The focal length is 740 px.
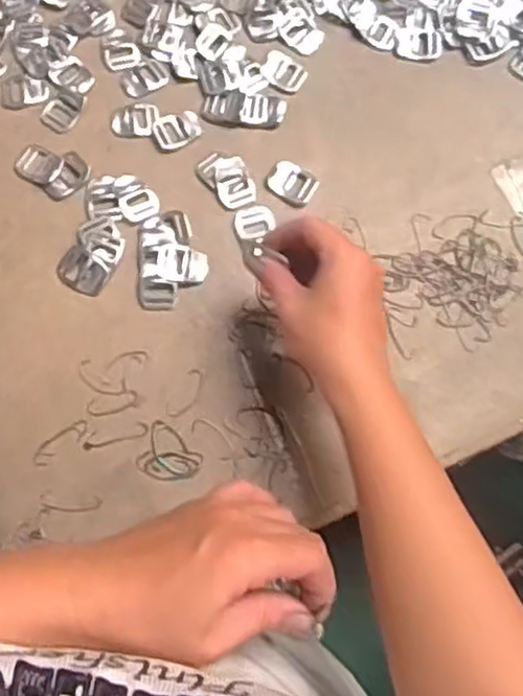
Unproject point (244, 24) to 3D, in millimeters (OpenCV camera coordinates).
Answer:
(-15, -283, 617)

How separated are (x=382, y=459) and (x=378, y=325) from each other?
0.252 feet

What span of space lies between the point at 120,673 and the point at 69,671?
0.023 m

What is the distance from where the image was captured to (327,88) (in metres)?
0.611

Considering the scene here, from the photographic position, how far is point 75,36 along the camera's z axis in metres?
0.599

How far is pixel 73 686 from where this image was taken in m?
0.306

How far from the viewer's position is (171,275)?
1.831ft

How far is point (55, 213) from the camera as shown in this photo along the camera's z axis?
56.7cm

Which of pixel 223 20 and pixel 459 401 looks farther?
pixel 223 20

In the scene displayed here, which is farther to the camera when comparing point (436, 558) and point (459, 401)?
point (459, 401)

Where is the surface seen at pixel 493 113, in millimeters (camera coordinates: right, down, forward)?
(195, -200, 619)

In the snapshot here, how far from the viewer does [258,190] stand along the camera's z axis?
0.583 m

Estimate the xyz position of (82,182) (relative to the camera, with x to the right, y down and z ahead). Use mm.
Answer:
(-143, -133, 573)

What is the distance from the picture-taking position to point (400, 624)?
1.359 ft

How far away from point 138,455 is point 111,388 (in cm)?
5.2

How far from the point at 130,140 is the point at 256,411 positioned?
239 mm

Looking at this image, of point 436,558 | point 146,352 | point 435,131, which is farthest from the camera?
point 435,131

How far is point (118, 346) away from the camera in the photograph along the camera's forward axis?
55.0 cm

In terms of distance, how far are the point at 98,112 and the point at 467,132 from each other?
0.308 metres

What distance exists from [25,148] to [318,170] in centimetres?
23.9

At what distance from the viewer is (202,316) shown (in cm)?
56.1

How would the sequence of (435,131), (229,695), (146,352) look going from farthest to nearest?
(435,131), (146,352), (229,695)
